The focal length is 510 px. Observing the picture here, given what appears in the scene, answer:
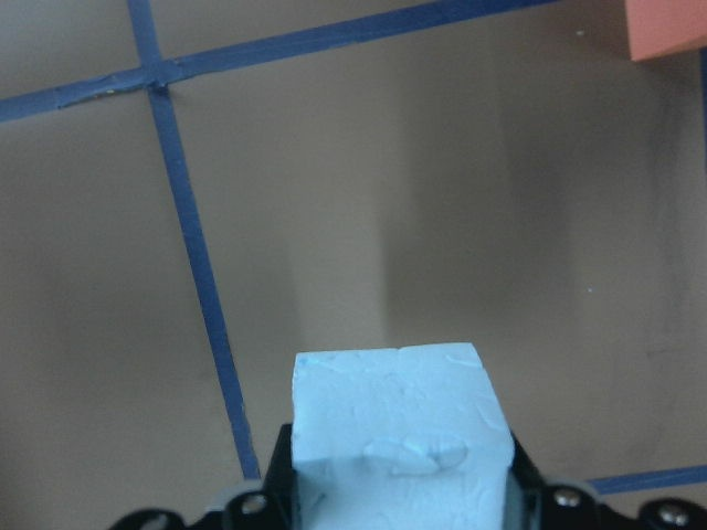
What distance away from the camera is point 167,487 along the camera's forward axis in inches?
10.89

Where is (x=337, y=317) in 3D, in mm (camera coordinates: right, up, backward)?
(-11, -27, -250)

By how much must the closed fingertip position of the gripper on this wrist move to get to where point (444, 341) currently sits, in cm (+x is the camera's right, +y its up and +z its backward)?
(3.0, 2.1, -8.9)

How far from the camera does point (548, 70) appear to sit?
22.0cm

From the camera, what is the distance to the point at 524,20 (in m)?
0.217

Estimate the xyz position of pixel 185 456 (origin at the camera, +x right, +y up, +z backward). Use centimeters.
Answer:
(-9.3, -10.4, -27.2)

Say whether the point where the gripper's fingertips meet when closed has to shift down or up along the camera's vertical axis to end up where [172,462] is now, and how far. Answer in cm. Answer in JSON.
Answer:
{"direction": "down", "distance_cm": 4.8}

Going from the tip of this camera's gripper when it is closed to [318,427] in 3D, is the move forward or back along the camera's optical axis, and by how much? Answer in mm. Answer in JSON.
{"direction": "back", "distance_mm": 23}

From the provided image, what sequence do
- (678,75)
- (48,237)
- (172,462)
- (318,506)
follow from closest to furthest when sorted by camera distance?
1. (318,506)
2. (678,75)
3. (48,237)
4. (172,462)

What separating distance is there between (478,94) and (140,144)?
0.157 m

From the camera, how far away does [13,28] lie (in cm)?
23.2

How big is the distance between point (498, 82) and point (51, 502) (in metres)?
0.323

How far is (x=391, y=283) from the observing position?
0.244 metres

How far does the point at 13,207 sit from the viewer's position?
0.250 metres

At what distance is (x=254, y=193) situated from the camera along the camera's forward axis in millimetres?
240

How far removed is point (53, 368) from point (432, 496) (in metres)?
0.225

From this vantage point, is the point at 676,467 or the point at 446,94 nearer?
the point at 446,94

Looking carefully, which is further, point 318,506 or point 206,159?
point 206,159

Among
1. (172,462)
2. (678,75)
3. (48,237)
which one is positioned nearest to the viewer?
(678,75)

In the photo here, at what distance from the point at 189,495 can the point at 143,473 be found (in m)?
0.028

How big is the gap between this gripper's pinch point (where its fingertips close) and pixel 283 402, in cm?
11.4

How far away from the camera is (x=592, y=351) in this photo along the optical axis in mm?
245

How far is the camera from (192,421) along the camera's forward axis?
0.267 m

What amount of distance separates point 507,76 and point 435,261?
3.43 inches

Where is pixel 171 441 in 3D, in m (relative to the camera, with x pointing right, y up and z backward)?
(-0.100, -0.095, -0.271)

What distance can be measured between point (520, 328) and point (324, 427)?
13.9cm
